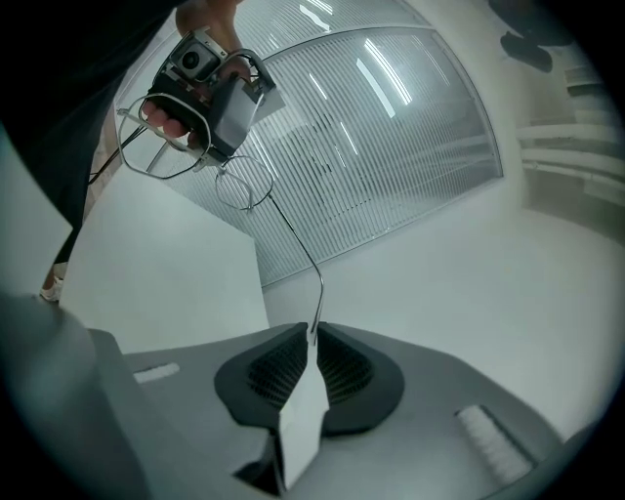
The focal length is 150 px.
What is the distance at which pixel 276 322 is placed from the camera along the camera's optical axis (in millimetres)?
673

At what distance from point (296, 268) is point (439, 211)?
785 millimetres

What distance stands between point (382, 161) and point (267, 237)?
23.97 inches

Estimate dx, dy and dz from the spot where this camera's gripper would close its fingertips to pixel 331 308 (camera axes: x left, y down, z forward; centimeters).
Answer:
(-8.6, 21.0, 51.8)

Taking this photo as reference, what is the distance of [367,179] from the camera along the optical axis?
1.867 feet

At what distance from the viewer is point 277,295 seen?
720 mm

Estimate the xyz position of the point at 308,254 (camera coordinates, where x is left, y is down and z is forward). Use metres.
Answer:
(0.026, 0.026, 0.684)

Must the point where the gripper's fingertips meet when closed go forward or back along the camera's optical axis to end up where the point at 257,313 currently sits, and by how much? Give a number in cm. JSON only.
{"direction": "forward", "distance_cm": 38.1}

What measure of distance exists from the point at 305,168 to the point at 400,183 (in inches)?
16.64

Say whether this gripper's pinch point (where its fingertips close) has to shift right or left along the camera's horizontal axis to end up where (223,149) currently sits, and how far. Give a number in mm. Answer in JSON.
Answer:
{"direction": "left", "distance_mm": 56}

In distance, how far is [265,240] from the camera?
67.0cm

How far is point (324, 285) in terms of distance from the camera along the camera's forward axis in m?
0.67

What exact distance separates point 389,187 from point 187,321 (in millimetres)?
821

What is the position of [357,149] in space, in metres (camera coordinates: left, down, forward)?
(-0.180, -0.404, 0.523)

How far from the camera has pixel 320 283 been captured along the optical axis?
0.68m

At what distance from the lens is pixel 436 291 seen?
0.51 metres

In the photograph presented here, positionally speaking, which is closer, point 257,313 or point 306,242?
point 257,313

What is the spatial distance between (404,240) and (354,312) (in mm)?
399

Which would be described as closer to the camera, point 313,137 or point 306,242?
point 313,137

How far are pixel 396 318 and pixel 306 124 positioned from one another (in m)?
0.87

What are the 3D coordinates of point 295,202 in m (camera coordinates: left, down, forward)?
(0.078, -0.197, 0.611)

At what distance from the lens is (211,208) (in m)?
0.61

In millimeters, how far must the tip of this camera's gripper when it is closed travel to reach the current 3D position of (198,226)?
459

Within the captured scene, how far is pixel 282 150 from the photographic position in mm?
529
